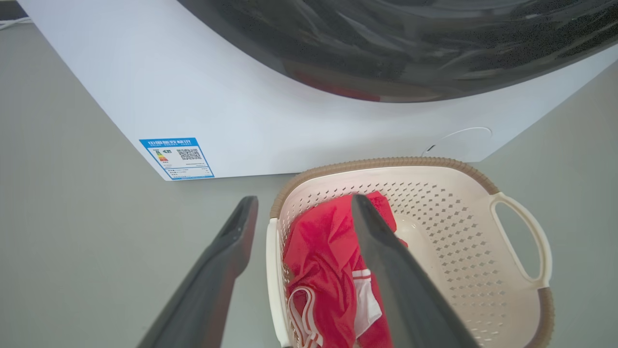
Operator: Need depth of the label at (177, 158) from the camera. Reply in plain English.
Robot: Maybe 0.327 m.
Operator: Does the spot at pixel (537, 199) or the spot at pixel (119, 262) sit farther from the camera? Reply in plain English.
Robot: Farther: the spot at pixel (537, 199)
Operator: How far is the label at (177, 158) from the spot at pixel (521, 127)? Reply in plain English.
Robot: roughly 0.527 m
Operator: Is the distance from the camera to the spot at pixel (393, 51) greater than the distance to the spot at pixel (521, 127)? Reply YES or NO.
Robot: NO
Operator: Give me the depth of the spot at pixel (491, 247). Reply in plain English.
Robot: Depth: 0.292 m.
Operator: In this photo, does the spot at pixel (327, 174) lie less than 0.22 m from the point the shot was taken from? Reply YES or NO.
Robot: NO
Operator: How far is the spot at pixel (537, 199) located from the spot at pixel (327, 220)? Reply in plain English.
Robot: Around 0.449 m.
